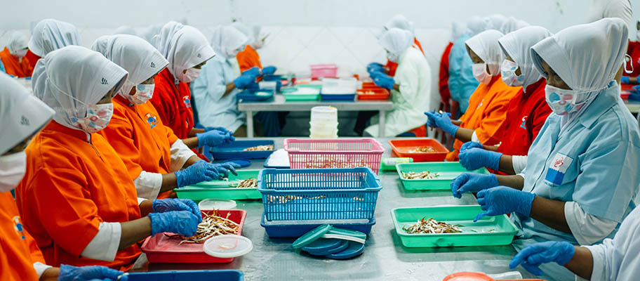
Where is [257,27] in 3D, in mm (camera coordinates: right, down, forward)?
(-920, -1649, 6422)

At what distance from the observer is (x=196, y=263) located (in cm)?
173

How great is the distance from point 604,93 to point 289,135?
17.6 ft

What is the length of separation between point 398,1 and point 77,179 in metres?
5.93

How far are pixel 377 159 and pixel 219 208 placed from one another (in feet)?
3.27

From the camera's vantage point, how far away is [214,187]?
2.44 meters

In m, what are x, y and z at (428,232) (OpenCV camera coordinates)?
(0.47, 0.40, 1.91)

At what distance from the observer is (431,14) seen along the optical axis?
6766 millimetres

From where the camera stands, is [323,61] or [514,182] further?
[323,61]

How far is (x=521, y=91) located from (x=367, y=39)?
4390 millimetres

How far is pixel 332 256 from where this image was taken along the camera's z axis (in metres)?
1.79

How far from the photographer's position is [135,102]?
2361mm

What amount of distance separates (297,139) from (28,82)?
372 centimetres

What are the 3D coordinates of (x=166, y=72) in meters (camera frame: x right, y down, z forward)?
(-1.08, -0.48, 3.09)

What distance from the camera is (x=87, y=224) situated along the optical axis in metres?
1.57

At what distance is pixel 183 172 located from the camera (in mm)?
2342

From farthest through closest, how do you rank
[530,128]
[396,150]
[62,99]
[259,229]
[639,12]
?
[639,12] → [396,150] → [530,128] → [259,229] → [62,99]

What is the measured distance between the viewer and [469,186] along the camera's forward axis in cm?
212

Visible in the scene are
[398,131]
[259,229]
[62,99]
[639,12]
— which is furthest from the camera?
[639,12]

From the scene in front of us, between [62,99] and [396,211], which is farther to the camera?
[396,211]

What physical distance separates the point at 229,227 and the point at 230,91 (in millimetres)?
3322

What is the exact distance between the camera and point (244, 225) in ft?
6.86
